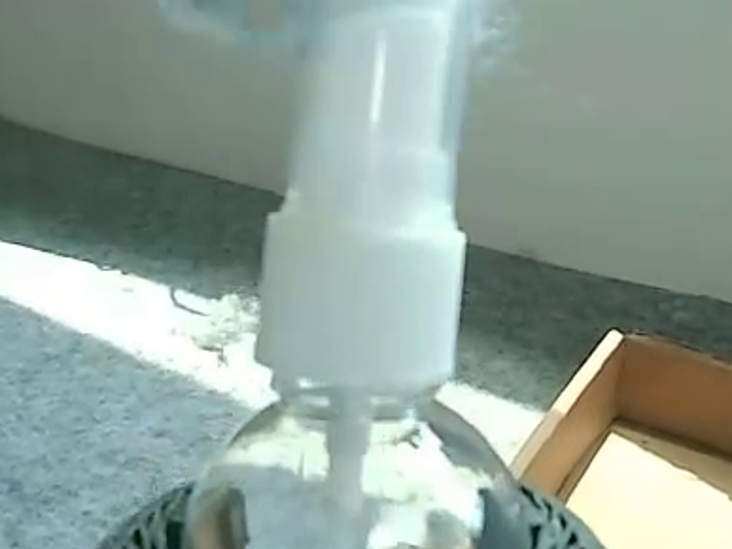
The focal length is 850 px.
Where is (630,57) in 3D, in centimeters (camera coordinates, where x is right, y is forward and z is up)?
(13.2, 43.2, 10.8)

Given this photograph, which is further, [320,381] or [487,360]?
[487,360]

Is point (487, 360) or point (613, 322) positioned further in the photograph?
point (613, 322)

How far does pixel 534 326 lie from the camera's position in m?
0.432

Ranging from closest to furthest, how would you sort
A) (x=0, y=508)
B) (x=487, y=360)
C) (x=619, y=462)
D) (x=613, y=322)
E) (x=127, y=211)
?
1. (x=0, y=508)
2. (x=619, y=462)
3. (x=487, y=360)
4. (x=613, y=322)
5. (x=127, y=211)

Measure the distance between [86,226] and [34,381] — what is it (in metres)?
0.168

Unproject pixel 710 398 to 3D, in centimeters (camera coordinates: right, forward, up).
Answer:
(13.8, 33.7, -5.0)

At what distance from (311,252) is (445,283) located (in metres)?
0.016

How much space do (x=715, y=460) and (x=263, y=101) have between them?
14.12 inches

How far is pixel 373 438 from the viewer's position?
98 millimetres

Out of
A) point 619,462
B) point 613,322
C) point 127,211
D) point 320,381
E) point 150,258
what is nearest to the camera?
point 320,381

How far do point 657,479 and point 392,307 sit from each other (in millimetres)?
267

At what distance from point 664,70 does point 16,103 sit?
0.497 meters

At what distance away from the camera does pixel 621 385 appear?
1.159ft

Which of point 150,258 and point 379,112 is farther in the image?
point 150,258

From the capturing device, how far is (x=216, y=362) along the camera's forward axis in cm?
39.6

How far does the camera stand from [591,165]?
0.464 meters

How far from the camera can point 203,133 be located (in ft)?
1.967

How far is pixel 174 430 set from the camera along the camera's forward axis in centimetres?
35.0

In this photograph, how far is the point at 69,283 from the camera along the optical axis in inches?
18.26

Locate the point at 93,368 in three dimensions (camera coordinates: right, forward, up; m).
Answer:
(-0.124, 0.391, -0.043)

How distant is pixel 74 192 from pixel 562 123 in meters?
0.320

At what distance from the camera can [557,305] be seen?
0.454 meters
